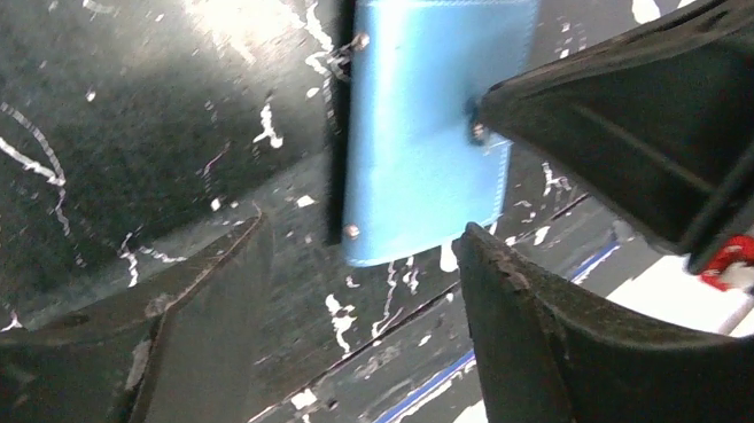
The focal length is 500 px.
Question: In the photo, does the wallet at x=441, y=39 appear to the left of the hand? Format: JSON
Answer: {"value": false}

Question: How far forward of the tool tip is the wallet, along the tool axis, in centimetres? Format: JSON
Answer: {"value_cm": 6.1}

